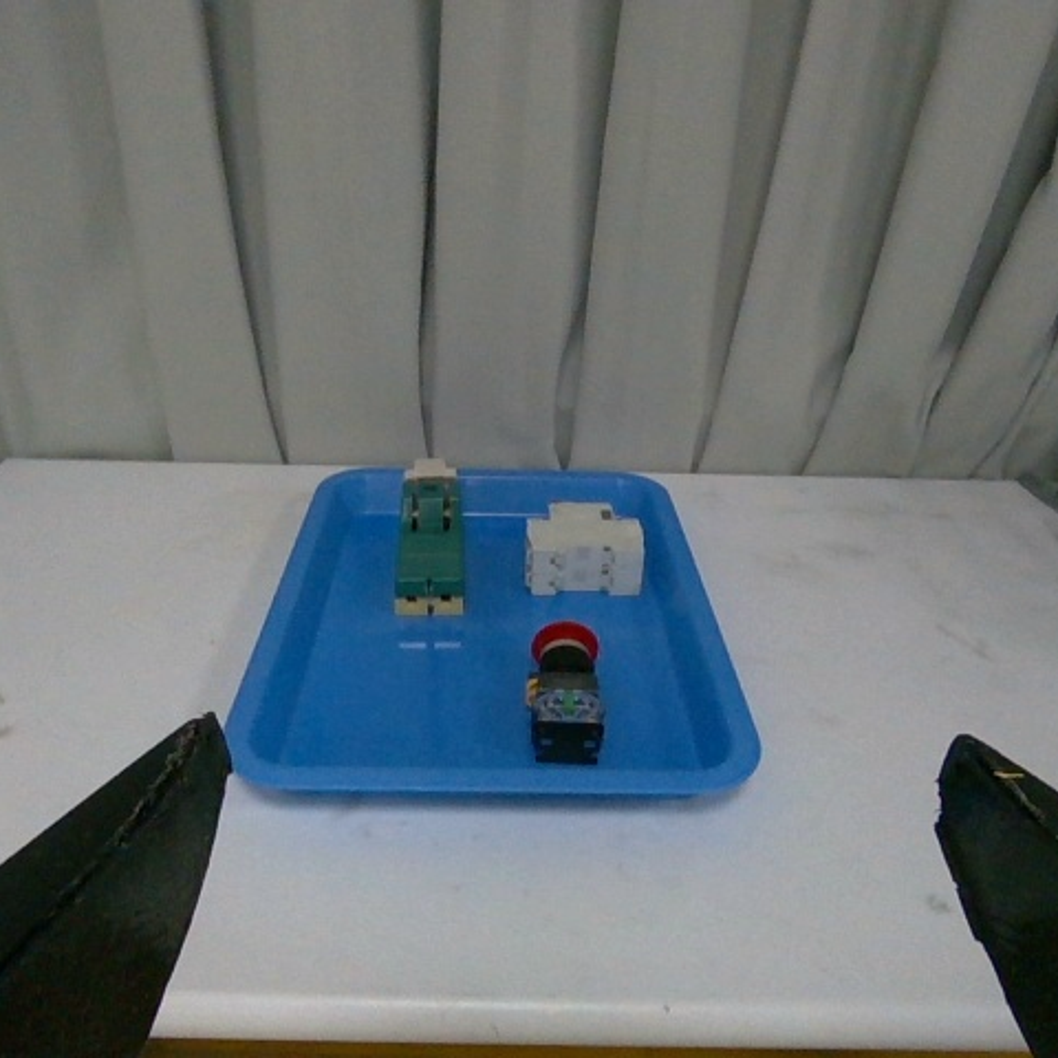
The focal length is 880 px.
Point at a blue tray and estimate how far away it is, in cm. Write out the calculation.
Position in the image: (362, 699)
Edges: (264, 630), (720, 635)
Size in the image = sqrt((720 - 264)^2 + (635 - 630)^2) = 456 px
Real size: about 26.0 cm
Depth = focal length * real size / size in the image = 880 * 26.0 / 456 = 50.2 cm
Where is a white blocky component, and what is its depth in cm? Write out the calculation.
Position in the image: (583, 549)
Edges: (527, 548), (642, 548)
Size in the image = 642 - 527 = 115 px
Real size: about 7.4 cm
Depth = focal length * real size / size in the image = 880 * 7.4 / 115 = 56.6 cm
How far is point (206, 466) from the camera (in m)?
0.740
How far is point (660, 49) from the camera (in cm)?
55.4
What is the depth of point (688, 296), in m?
0.647
